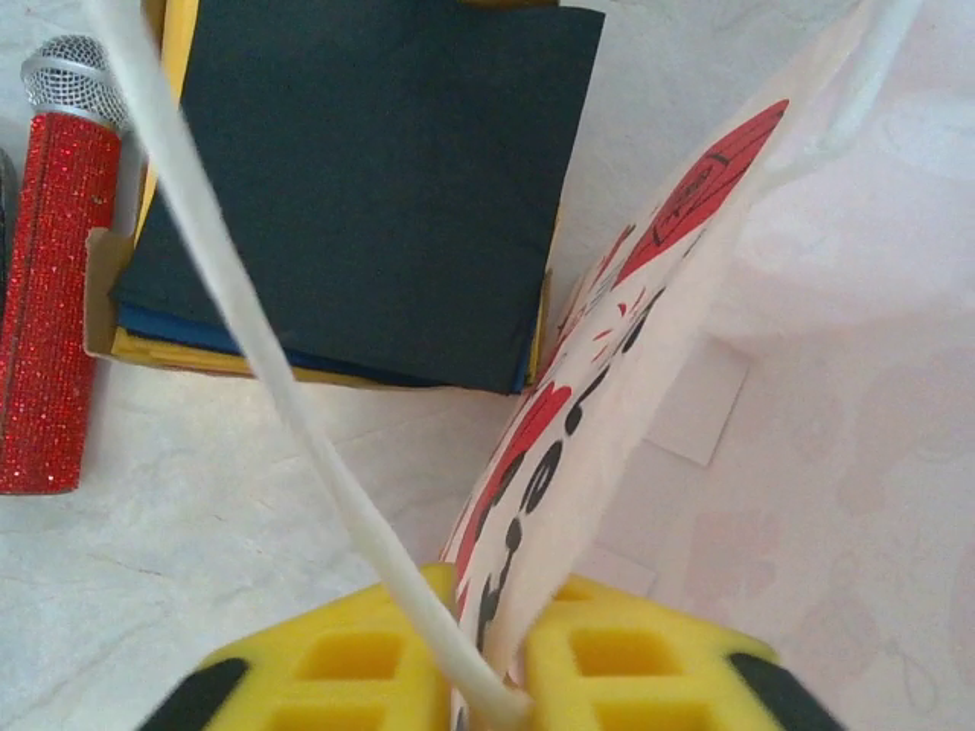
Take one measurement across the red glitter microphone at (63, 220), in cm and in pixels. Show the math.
Actual size ≈ 22.6 cm
Endpoints: (42, 494), (78, 35)
Apparent size = √((78 − 42)² + (494 − 35)²) = 460 px
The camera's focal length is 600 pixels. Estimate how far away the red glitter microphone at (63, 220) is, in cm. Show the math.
Distance from the camera = focal length × actual size / apparent size = 600 × 22.6 / 460 = 29.5 cm
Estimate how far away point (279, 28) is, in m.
0.30
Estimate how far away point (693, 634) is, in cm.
6.7
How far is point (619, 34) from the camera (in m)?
0.37
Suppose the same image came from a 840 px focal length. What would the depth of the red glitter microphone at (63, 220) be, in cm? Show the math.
Distance from the camera = focal length × actual size / apparent size = 840 × 22.6 / 460 = 41.3 cm
